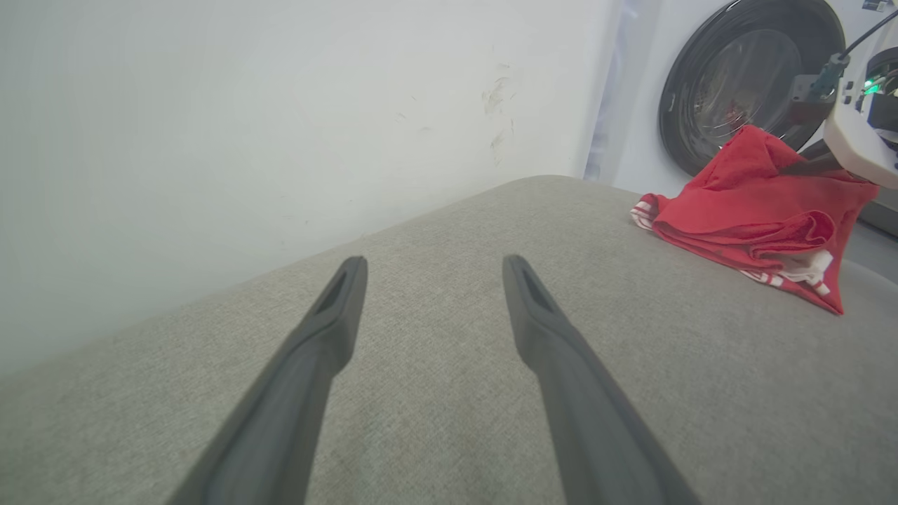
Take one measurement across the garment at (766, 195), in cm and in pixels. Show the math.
Physical size ≈ 12.3 cm
Endpoints: (734, 268), (788, 146)
Size in pixels = sqrt((788 - 734)^2 + (268 - 146)^2) = 133 px
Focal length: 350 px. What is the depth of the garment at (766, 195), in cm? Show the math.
Distance from the camera = focal length * physical size / size in pixels = 350 * 12.3 / 133 = 32.4 cm
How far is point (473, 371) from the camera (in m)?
0.209
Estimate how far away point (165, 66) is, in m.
0.325
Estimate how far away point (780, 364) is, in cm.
22.5
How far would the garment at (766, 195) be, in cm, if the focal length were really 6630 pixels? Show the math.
Distance from the camera = focal length * physical size / size in pixels = 6630 * 12.3 / 133 = 613.2 cm
